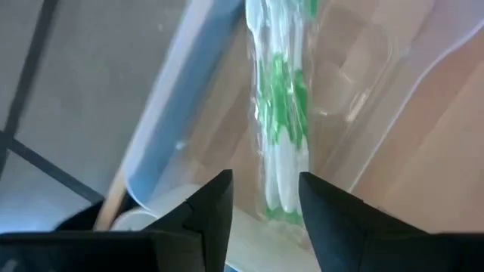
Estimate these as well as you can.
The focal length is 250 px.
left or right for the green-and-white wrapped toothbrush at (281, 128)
right

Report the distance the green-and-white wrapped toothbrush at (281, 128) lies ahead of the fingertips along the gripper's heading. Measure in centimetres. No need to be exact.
7 centimetres

